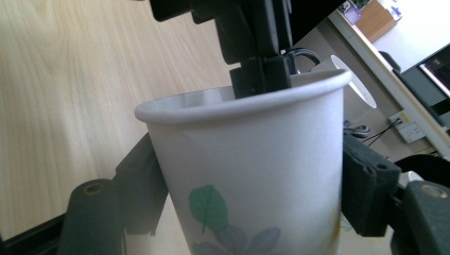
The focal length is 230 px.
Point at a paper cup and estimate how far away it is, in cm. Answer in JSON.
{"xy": [248, 150], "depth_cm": 5.2}
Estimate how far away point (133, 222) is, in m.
0.068
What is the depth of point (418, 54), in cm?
284.2
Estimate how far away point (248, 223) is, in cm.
6.0
